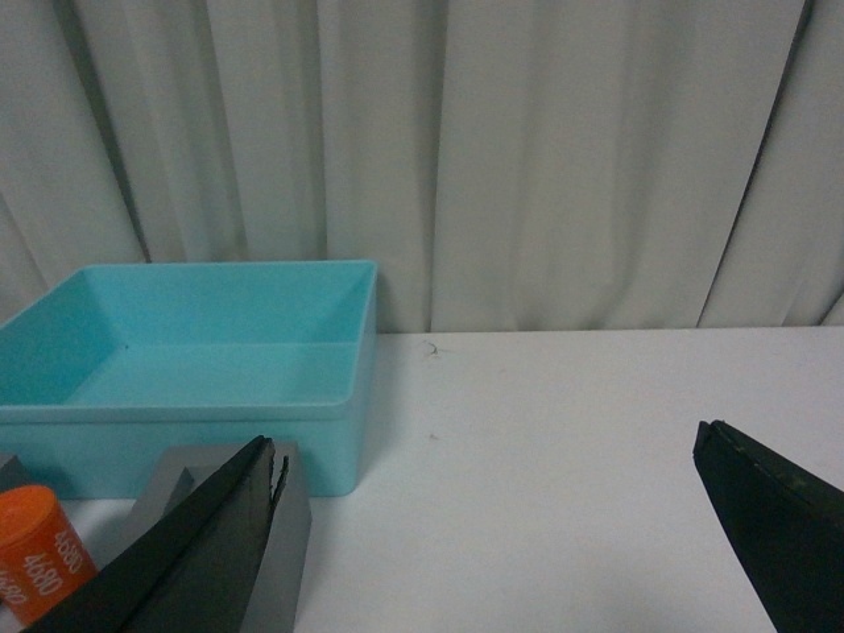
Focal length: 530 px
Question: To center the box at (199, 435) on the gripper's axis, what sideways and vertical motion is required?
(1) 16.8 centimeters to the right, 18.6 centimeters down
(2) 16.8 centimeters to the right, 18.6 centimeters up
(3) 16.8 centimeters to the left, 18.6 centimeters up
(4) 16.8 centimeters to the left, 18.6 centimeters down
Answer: (4)

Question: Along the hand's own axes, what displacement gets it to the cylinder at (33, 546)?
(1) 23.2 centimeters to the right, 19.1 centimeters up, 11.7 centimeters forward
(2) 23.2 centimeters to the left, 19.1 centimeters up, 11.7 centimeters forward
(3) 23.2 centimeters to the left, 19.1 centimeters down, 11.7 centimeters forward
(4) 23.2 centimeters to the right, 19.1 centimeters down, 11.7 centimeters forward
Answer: (3)

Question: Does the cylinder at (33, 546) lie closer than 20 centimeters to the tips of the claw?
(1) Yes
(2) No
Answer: (2)

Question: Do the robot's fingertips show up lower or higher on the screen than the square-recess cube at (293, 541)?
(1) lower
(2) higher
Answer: (2)

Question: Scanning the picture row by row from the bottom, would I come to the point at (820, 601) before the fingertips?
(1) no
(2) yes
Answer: (2)

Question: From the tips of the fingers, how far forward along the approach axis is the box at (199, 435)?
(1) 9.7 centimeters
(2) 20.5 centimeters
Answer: (2)

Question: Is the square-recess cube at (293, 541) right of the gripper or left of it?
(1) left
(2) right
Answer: (1)

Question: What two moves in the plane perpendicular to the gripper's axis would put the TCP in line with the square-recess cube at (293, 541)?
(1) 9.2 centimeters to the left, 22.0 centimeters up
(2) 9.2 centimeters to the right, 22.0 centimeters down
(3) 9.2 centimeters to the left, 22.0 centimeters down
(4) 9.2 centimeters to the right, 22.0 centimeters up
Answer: (3)

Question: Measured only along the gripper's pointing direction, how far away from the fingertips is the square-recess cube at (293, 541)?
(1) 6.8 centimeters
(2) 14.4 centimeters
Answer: (2)

